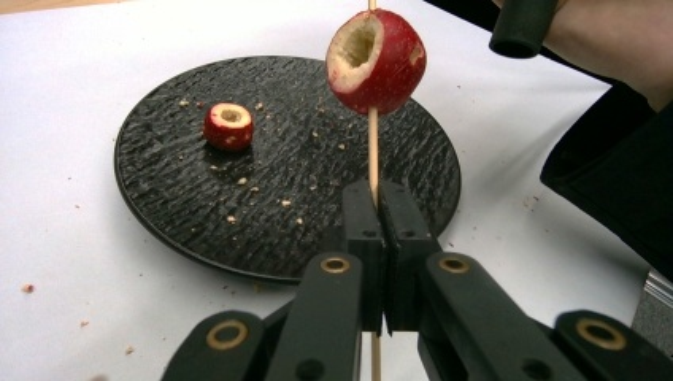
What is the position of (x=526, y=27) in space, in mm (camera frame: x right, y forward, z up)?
(87, 158, 75)

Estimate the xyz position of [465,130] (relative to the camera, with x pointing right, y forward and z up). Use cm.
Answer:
(11.1, 29.7, 5.2)

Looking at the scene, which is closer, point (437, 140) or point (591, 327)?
point (591, 327)

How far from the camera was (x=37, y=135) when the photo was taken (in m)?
0.215

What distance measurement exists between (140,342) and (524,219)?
9.11 inches

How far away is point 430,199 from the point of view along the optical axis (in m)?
0.205

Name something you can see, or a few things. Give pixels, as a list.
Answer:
- thin wooden skewer [373,151]

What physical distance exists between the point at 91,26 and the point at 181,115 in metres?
0.186

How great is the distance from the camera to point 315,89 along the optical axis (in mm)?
276

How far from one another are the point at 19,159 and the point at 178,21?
8.60 inches

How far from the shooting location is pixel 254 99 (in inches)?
10.12

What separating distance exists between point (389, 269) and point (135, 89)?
10.44 inches

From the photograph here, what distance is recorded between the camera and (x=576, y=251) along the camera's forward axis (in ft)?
0.720

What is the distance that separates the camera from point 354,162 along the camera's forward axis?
0.756 feet

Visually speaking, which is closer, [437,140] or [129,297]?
[129,297]

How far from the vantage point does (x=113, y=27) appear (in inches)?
12.67

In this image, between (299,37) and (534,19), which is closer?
(534,19)

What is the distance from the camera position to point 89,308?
15.0cm
